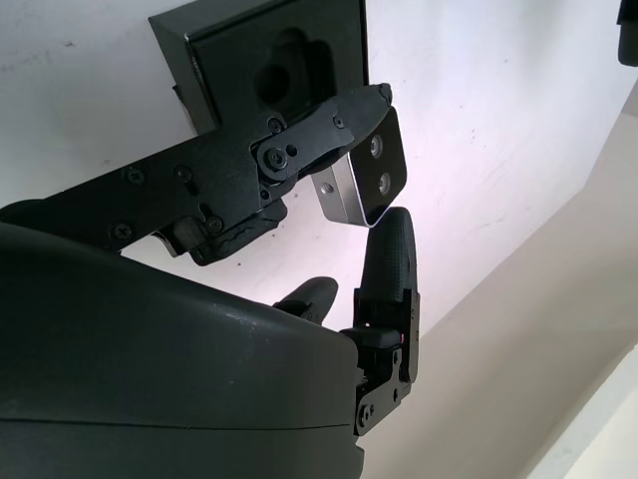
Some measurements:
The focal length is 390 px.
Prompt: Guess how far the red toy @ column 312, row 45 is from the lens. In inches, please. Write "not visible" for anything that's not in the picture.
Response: not visible

